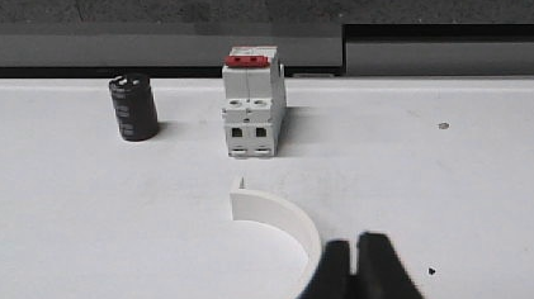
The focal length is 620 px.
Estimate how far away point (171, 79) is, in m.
0.591
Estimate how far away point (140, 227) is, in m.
0.403
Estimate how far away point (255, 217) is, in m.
0.406
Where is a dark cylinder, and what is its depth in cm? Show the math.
Pixel: (130, 90)
Edge pixels: (127, 75), (141, 140)
Span in pixels = sqrt((141 - 127)^2 + (140 - 75)^2) = 66 px
Physical span ≈ 5.2 cm
Distance = focal length * physical span / span in pixels = 620 * 5.2 / 66 = 48.8 cm
